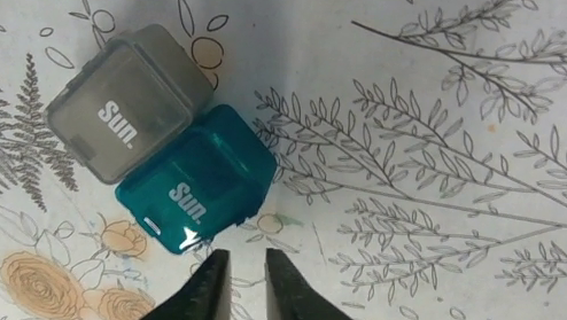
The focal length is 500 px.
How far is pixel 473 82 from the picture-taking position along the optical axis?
0.427 feet

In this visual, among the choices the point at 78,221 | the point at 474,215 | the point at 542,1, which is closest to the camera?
the point at 542,1

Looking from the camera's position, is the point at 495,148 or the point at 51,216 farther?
the point at 51,216

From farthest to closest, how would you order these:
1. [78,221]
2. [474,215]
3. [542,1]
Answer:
[78,221]
[474,215]
[542,1]

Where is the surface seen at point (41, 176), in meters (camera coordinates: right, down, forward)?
(-0.087, 0.006, 0.173)

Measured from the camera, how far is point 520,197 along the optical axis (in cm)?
14.2

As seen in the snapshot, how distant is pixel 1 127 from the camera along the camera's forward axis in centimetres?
16.7

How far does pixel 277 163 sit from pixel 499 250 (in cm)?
7.2

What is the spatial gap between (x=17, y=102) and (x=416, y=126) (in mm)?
126

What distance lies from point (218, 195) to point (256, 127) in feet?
0.084

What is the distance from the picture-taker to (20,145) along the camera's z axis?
0.168 m

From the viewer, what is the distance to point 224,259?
0.132 m

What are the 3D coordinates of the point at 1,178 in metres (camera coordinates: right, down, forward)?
(-0.105, 0.007, 0.178)

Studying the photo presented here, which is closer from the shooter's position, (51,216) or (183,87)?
(183,87)

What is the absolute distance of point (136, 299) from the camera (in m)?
0.194

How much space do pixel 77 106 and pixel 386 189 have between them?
0.090 meters

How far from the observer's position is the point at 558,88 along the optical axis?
0.417 feet

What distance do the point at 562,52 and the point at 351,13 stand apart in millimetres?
50

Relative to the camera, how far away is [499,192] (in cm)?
14.2

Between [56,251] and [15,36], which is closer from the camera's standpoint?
[15,36]

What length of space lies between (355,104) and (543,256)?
0.073m

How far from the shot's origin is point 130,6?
13.8 cm

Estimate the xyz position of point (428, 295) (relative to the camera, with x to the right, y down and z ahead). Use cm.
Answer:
(4.8, 4.5, 16.4)
